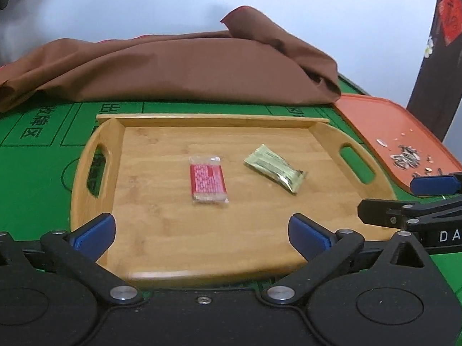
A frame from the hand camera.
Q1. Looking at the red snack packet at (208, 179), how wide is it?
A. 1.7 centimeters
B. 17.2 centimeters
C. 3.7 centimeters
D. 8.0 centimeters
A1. C.

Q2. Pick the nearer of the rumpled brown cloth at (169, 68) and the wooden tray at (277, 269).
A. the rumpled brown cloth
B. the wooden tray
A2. B.

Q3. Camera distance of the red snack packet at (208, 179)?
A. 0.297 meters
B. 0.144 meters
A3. A.

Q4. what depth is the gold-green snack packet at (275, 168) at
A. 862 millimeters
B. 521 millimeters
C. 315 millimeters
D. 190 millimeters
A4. C.

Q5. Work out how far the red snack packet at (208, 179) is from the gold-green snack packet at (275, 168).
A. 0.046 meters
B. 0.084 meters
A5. B.

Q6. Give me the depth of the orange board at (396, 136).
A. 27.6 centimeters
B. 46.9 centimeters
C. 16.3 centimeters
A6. B.

